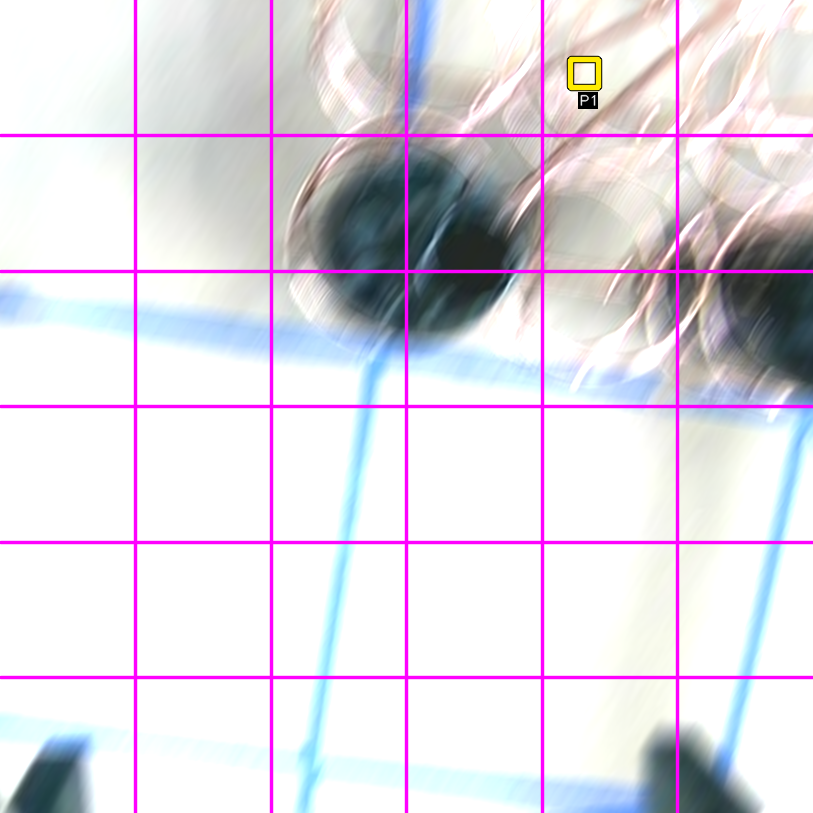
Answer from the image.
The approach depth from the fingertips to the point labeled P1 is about thirty-three centimetres.
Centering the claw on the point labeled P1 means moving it fourteen centimetres right and twenty-one centimetres up.
